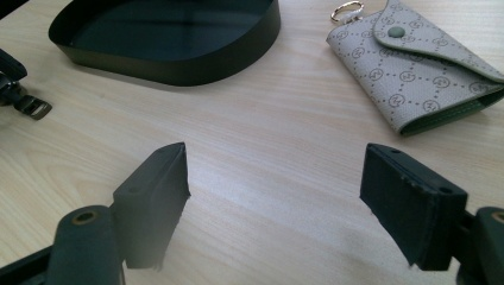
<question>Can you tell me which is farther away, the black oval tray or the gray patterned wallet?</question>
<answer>black oval tray</answer>
